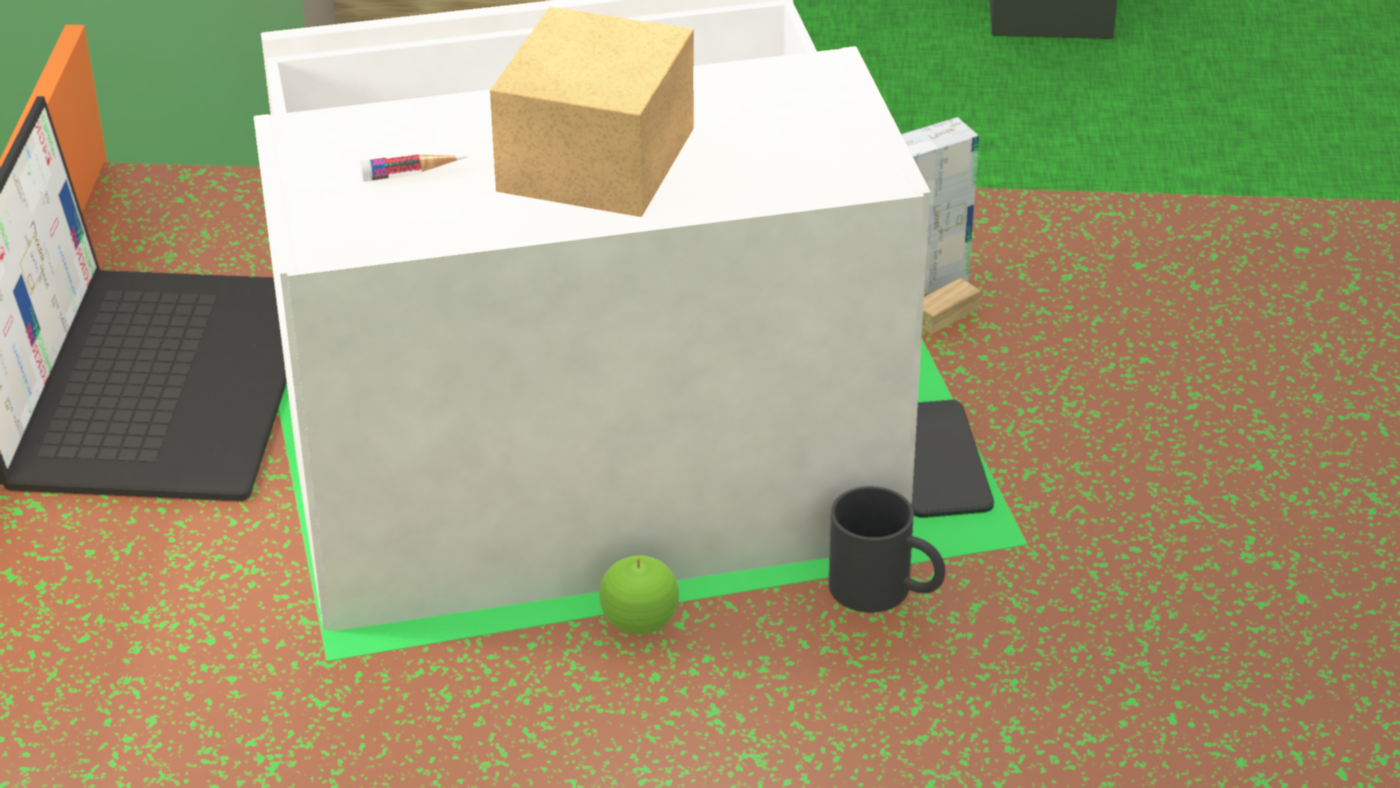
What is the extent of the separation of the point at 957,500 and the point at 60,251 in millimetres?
907

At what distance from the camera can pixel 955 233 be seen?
2668 millimetres

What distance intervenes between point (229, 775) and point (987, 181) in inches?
86.47

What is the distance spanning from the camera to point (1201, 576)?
236.3cm

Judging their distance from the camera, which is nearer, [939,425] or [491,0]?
[939,425]

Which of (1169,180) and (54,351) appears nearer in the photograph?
(54,351)

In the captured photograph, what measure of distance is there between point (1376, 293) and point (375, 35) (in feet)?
3.406

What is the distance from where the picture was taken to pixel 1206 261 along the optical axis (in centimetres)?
274.2

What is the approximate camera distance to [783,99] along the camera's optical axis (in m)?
2.279

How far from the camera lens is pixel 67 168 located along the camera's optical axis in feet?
8.676

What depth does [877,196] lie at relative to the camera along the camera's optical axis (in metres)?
2.162

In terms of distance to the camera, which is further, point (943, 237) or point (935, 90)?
point (935, 90)

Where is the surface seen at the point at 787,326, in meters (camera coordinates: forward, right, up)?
(2.214, 0.072, 0.056)

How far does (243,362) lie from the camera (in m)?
2.594

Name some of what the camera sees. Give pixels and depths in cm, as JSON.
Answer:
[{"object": "marker", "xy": [403, 165], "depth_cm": 217.5}, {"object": "box", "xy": [593, 111], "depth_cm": 209.0}]

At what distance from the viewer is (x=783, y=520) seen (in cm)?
234.4

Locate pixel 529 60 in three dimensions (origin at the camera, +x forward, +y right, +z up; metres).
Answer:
(2.144, -0.136, 0.267)

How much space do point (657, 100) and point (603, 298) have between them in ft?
0.544
